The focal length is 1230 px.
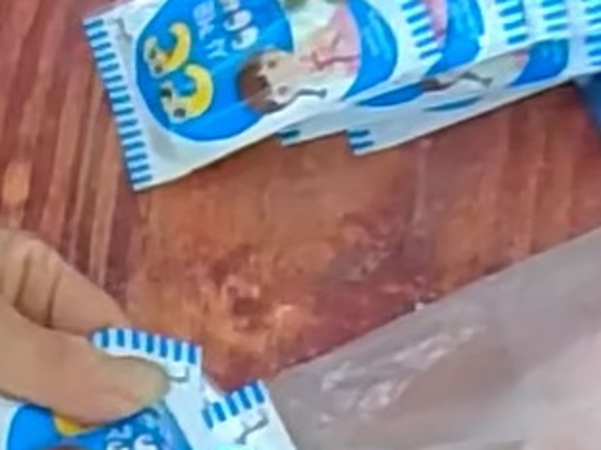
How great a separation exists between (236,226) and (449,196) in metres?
0.072

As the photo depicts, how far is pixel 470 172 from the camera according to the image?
432 millimetres

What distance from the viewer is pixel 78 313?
33.6 centimetres

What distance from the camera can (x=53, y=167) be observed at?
40.3 centimetres

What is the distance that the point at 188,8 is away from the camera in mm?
415

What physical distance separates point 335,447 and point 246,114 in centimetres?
10.9

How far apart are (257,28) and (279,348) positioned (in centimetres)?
10.4

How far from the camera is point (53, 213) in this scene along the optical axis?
39.7 cm

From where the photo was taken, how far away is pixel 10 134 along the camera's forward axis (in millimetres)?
409

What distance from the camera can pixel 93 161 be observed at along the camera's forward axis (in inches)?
16.08

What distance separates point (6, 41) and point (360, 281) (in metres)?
0.145

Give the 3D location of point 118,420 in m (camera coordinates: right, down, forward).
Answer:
(-0.045, 0.049, 0.306)

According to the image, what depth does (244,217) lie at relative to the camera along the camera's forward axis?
0.411 meters

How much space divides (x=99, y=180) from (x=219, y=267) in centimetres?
4.9

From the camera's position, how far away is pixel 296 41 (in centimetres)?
40.3

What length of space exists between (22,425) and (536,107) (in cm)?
22.0

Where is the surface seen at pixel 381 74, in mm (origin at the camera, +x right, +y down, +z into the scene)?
(24, -46, 395)

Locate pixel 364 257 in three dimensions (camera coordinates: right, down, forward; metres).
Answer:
(0.020, 0.011, 0.415)
